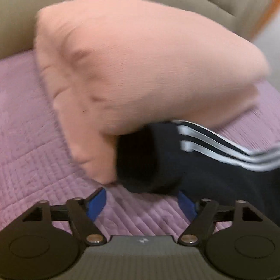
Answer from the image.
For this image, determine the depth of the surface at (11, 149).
19.3 cm
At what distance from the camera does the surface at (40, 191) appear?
17.1 cm
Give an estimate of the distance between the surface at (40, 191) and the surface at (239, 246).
21.2 cm
